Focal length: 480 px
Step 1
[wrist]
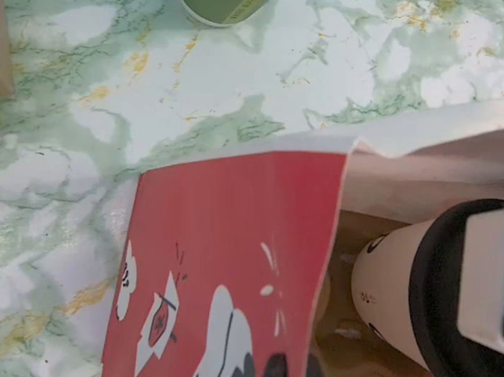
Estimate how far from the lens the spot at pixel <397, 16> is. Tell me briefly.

I'd say 39.8cm.

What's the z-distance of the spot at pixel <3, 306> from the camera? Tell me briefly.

Somewhere near 30.4cm.

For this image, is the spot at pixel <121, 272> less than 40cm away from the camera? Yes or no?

Yes.

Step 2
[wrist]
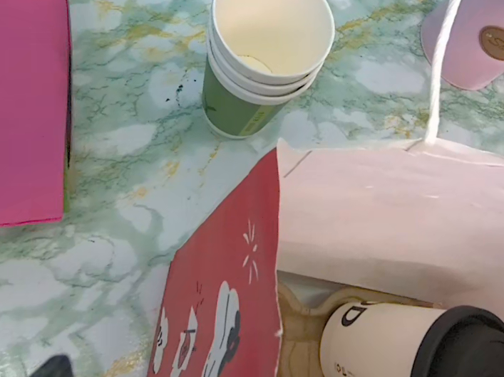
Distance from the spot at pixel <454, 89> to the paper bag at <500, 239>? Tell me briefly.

That's roughly 31.0cm.

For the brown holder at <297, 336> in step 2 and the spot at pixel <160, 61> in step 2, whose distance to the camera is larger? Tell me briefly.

My answer is the spot at pixel <160, 61> in step 2.

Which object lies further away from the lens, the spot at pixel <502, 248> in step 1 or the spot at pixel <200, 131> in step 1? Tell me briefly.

I think the spot at pixel <200, 131> in step 1.

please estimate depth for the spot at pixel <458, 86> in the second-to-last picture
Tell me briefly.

Roughly 41.4cm from the viewpoint.

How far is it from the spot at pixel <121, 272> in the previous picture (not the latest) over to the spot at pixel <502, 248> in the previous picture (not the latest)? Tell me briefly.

Close to 23.9cm.

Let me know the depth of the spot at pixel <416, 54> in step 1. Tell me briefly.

Its depth is about 40.1cm.

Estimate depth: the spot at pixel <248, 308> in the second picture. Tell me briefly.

That's 17.2cm.

